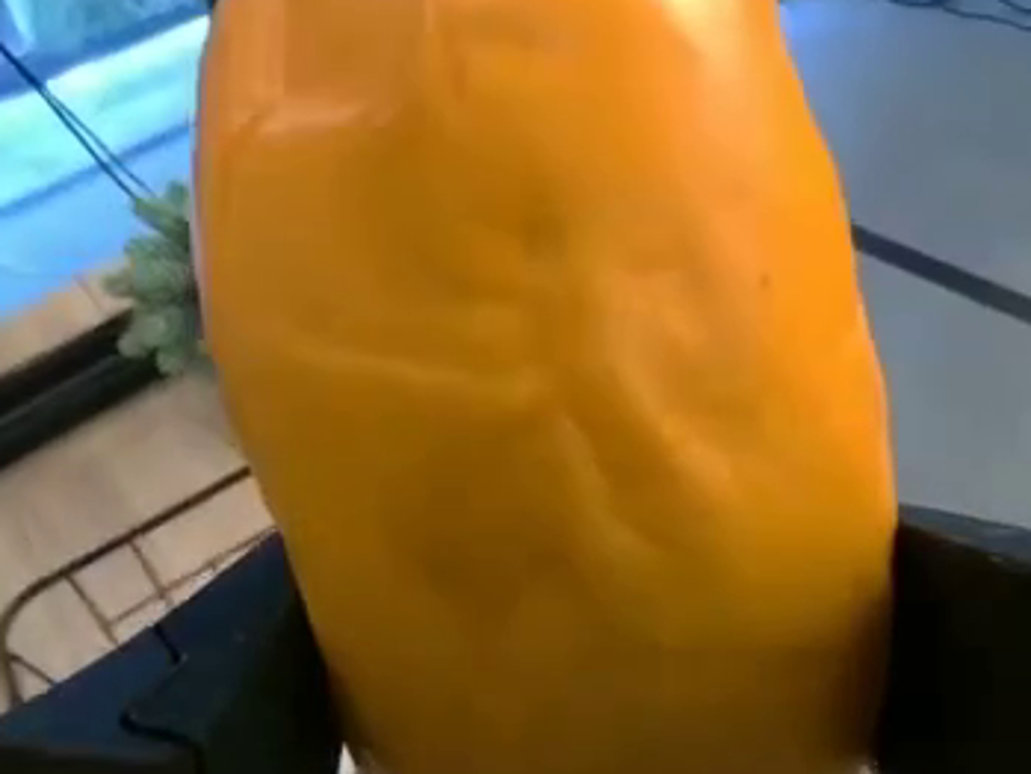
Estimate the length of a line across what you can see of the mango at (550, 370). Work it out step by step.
Actual size ≈ 5.6 cm
Edge pixels: (242, 436), (860, 304)
Size in the image = sqrt((860 - 242)^2 + (436 - 304)^2) = 632 px
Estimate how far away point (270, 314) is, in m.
0.079
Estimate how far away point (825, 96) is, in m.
2.609
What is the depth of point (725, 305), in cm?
7.6
